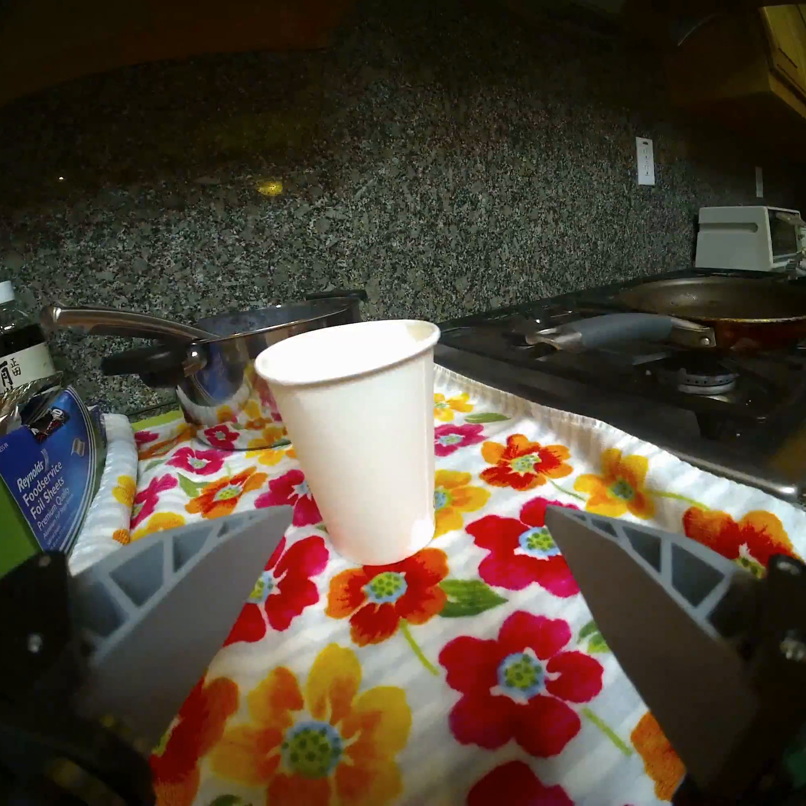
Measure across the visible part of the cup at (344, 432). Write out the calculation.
Actual span ≈ 12.0 cm
Endpoints: (341, 554), (347, 324)
Apparent span = √((347 - 341)² + (554 - 324)²) = 230 px
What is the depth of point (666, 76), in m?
0.82
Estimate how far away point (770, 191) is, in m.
1.24
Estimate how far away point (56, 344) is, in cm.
43.9
